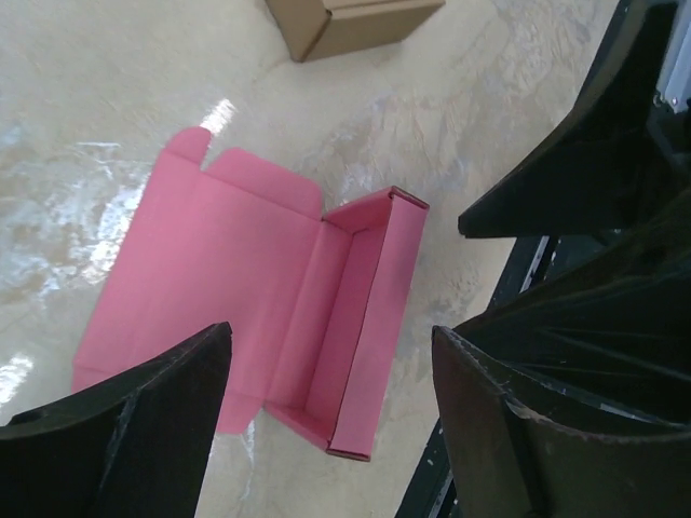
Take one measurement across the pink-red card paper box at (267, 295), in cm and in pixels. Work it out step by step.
True size ≈ 15.4 cm
Edge pixels: (119, 253), (397, 333)
Size in the image = √((397 - 119)² + (333 - 253)²) = 289 px
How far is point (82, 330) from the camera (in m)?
0.214
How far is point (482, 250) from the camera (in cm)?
33.8
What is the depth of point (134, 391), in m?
0.085
